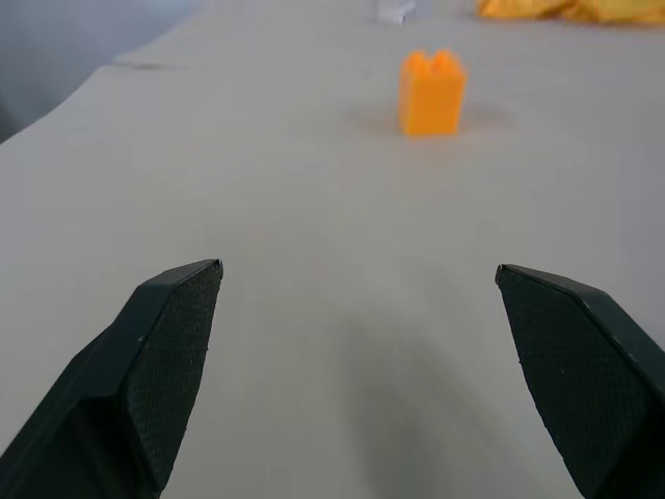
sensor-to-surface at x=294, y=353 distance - 13.3 centimeters
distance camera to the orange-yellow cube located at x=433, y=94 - 23.8 centimeters
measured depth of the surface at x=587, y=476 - 6.7 centimeters
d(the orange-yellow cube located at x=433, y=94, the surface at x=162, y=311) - 21.6 centimeters
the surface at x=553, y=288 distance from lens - 8.1 centimeters
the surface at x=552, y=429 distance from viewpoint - 7.7 centimeters
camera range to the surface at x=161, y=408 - 6.7 centimeters
